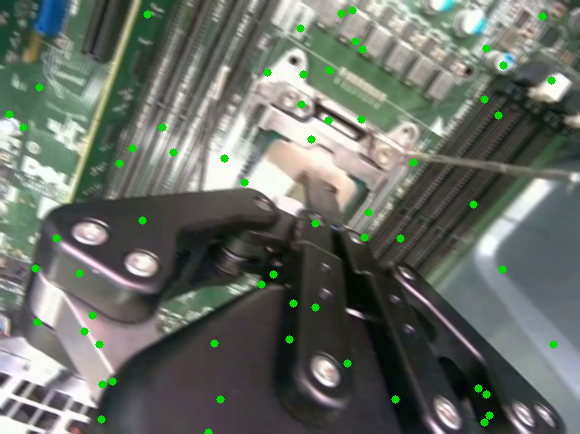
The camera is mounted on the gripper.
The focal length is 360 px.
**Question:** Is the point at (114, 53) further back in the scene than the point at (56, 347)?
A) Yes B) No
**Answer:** A

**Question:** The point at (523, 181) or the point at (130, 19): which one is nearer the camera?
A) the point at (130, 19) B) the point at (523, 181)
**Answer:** A

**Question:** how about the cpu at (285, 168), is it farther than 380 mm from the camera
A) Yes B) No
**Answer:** B

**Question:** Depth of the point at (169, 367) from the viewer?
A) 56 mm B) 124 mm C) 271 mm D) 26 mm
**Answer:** A

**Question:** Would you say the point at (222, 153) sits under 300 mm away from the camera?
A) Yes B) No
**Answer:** A

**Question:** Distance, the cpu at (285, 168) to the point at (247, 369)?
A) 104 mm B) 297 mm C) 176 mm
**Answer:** A

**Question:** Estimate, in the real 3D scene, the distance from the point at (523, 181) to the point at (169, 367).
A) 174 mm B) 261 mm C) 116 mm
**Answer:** A

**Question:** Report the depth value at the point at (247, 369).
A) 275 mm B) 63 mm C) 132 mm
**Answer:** B

